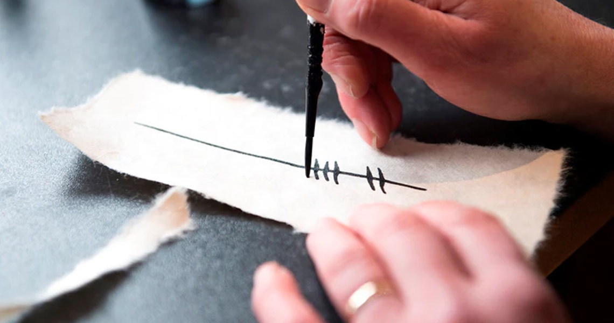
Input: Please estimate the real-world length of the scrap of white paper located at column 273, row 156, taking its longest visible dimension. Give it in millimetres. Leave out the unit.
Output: 226
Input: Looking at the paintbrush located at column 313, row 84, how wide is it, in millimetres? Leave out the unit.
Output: 6
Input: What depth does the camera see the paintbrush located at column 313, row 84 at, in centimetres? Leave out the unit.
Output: 35.1
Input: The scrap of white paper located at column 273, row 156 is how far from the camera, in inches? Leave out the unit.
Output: 14.2
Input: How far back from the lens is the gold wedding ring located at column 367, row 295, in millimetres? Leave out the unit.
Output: 279
